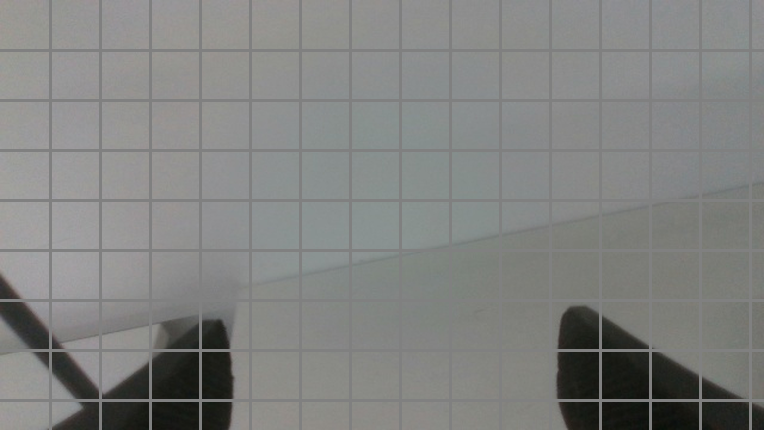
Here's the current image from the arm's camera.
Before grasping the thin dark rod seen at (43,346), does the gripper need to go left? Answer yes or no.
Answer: Yes
